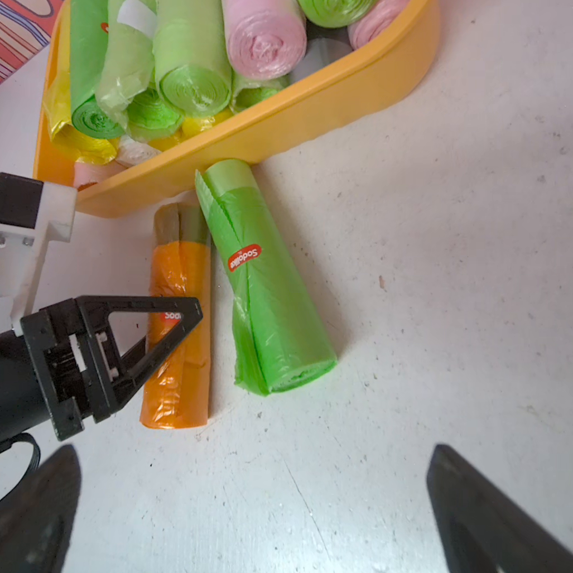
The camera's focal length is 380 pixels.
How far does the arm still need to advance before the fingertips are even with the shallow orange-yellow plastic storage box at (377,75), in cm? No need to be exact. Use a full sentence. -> Ignoring sideways offset, the shallow orange-yellow plastic storage box at (377,75) is ahead of the fingertips along the approach axis by 15 centimetres.
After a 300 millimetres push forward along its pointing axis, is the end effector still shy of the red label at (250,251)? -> No
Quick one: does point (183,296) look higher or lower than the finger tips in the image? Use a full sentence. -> Point (183,296) is higher in the image.
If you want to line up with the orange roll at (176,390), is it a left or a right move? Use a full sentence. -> The side of the gripper that the orange roll at (176,390) is on is the left.
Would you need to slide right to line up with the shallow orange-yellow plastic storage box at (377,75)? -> Yes
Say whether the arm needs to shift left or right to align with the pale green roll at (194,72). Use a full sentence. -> For alignment with the pale green roll at (194,72), the direction of travel is left.
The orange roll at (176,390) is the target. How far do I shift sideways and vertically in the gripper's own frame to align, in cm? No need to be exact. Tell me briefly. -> You'd move 5 centimetres to the left and 10 centimetres down.
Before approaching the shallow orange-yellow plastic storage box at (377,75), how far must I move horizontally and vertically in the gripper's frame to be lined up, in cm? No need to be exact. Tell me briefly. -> It's 6 centimetres to the right and 8 centimetres up.
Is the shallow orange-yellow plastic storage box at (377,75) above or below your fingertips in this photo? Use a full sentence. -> In the photo, the shallow orange-yellow plastic storage box at (377,75) is above the fingertips.
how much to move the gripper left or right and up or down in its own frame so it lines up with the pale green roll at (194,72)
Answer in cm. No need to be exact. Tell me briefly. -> You'd move 4 centimetres to the left and 8 centimetres up.
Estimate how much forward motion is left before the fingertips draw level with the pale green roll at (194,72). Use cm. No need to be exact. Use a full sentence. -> The remaining forward travel before the fingers are even with the pale green roll at (194,72) is 19 centimetres.
